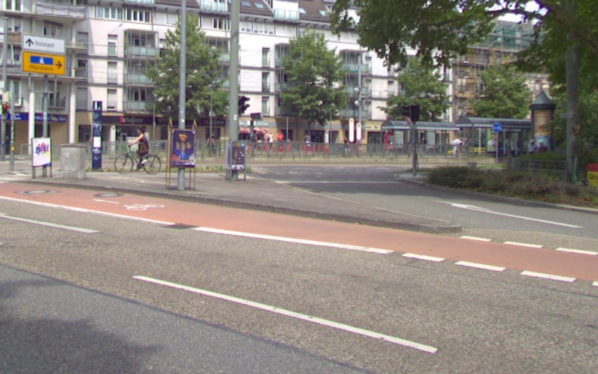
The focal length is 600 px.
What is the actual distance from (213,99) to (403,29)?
33.7 m

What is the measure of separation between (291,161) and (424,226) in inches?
1195

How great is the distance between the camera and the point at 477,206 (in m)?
15.4

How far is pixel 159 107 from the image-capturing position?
56848 millimetres

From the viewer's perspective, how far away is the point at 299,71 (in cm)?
6361

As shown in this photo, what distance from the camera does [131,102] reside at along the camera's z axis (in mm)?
60245

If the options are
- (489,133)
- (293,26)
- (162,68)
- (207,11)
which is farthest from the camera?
(293,26)

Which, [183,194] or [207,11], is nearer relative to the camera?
[183,194]

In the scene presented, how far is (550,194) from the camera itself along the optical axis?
17.4 m

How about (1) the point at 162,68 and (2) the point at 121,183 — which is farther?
(1) the point at 162,68

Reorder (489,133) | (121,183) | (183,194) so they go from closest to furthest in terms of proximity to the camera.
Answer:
(183,194)
(121,183)
(489,133)

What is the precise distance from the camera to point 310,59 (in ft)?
210

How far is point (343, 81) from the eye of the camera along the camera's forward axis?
75.2m

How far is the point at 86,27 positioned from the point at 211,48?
14.2 m

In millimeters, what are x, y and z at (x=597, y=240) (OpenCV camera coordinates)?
(4517, 748, 10310)

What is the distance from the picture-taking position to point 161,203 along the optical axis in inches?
524

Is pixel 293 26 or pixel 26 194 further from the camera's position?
pixel 293 26

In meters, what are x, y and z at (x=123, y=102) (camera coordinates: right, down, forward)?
(-17.96, -8.37, 59.48)

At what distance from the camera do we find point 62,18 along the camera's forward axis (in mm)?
51072

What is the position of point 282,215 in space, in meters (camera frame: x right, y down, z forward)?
(-0.35, 0.54, 11.89)

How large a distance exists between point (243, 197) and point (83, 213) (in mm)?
3679

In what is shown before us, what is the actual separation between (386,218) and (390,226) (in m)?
0.15

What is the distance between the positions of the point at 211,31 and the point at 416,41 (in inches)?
1535
